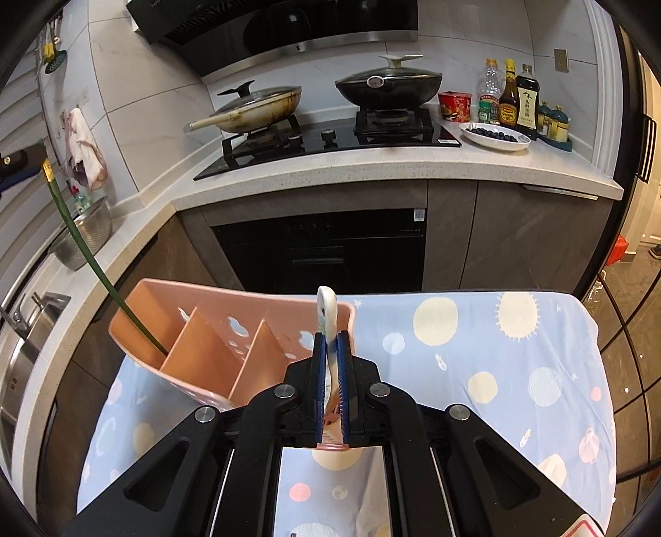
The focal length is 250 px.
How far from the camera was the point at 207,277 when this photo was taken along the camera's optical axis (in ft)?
2.635

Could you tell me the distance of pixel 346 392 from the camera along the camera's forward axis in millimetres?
74

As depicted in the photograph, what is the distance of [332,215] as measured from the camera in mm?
601

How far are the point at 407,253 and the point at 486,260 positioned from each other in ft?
0.759

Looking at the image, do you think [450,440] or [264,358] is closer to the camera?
[450,440]

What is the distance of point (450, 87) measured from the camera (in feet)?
2.359

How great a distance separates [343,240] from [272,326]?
51.2 centimetres

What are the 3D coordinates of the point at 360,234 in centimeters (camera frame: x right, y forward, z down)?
(7.0, 63.4, -10.7)

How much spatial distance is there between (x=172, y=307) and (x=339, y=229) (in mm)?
488

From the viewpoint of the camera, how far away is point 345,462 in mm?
183

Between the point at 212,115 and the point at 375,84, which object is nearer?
the point at 375,84

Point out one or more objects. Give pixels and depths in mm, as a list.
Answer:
- caddy (207, 289): 155 mm
- blue spotted cloth (475, 351): 233 mm
- white counter (372, 165): 483 mm
- white spoon (326, 306): 112 mm

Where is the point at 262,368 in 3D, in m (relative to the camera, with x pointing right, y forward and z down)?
(-0.045, 0.155, 0.059)

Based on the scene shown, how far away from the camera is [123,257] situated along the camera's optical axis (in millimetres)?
454

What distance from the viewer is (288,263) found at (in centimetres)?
74.6

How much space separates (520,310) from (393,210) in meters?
0.387

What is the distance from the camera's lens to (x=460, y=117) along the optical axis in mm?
684
